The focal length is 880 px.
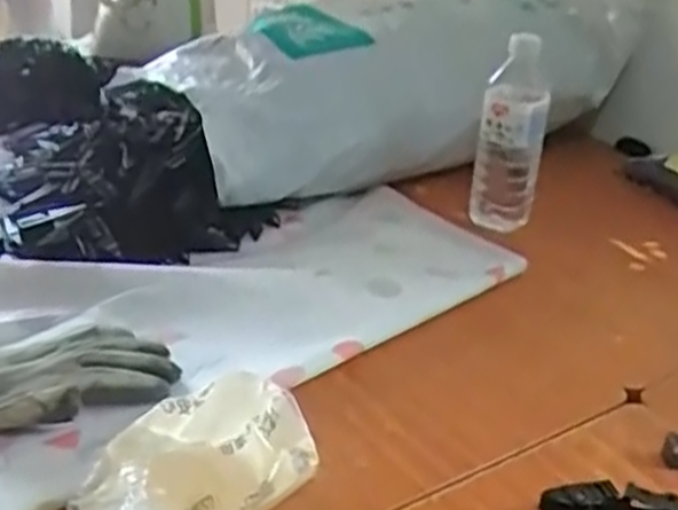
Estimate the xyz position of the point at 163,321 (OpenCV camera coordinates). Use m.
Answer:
(-0.145, 0.055, 0.728)

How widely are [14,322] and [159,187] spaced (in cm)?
23.1

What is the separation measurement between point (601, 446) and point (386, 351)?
0.188 m

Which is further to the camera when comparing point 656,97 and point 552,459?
point 656,97

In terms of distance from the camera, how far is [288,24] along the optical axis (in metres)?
1.019

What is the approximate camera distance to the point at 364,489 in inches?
23.29

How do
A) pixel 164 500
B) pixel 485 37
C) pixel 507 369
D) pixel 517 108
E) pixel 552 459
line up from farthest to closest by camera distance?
1. pixel 485 37
2. pixel 517 108
3. pixel 507 369
4. pixel 552 459
5. pixel 164 500

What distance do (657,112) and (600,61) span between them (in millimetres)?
107

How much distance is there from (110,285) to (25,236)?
0.134 meters

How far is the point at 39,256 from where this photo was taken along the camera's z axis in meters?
0.797

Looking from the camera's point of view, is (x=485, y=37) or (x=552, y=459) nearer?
(x=552, y=459)

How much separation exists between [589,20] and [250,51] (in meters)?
0.468

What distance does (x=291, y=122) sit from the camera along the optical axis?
3.175 ft

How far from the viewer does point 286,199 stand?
0.956 metres

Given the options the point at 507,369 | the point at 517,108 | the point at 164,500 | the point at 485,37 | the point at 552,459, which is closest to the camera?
the point at 164,500

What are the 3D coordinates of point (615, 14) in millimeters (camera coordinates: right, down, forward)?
(360, -313, 1150)

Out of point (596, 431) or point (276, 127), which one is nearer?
point (596, 431)

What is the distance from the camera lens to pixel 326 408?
663mm

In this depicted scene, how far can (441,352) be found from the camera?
0.754 m

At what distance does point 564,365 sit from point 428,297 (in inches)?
5.24

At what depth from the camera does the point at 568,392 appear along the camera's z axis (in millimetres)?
749

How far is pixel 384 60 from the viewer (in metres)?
1.032

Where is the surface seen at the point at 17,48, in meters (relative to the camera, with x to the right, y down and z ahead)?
(-0.450, -0.288, 1.228)
